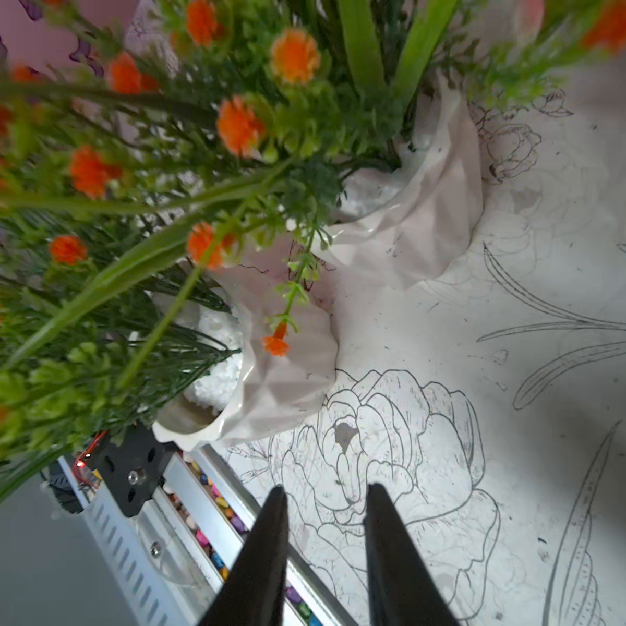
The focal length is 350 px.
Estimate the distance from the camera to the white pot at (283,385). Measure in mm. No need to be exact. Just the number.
169
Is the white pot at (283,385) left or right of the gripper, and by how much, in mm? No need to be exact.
left: 21
